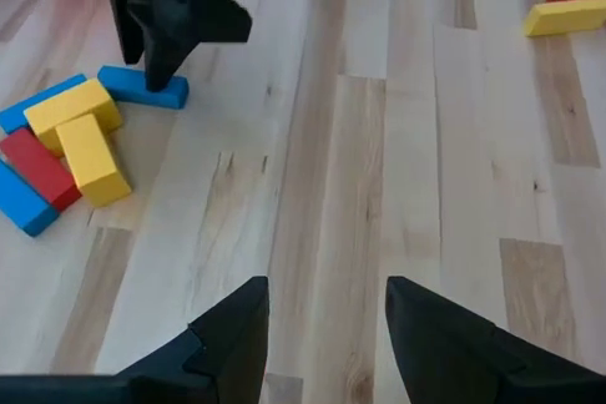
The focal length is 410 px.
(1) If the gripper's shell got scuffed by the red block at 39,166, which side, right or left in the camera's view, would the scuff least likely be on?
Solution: right
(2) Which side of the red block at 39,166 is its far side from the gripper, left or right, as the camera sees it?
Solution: left
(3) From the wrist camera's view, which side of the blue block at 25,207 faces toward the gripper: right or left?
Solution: right
